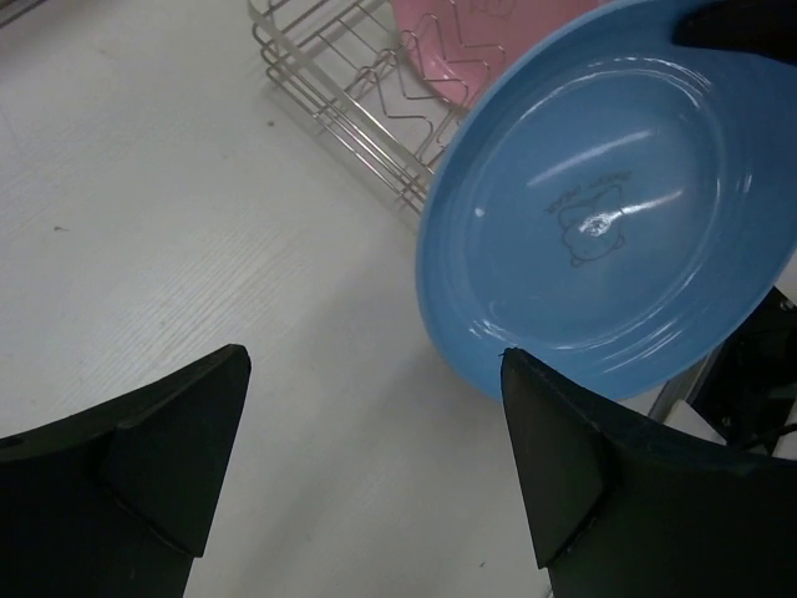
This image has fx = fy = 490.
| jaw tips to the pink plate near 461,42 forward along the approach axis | 41.5 centimeters. |
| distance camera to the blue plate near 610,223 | 24.1 centimeters. |
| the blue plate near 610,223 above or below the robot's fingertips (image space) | Above. |
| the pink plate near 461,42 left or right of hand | Right. |
